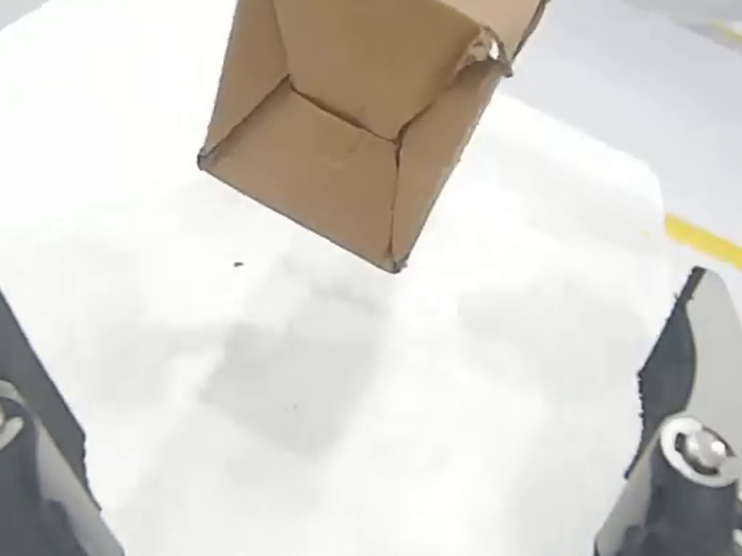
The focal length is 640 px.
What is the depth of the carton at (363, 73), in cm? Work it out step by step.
True size ~ 7.5 cm
Endpoints: (237, 3), (473, 135)
Size in the image = sqrt((473 - 237)**2 + (135 - 3)**2) = 270 px
Distance = focal length * true size / size in the image = 640 * 7.5 / 270 = 17.8 cm
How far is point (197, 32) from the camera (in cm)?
57.2
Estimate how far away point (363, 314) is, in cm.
42.6
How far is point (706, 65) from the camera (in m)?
2.467
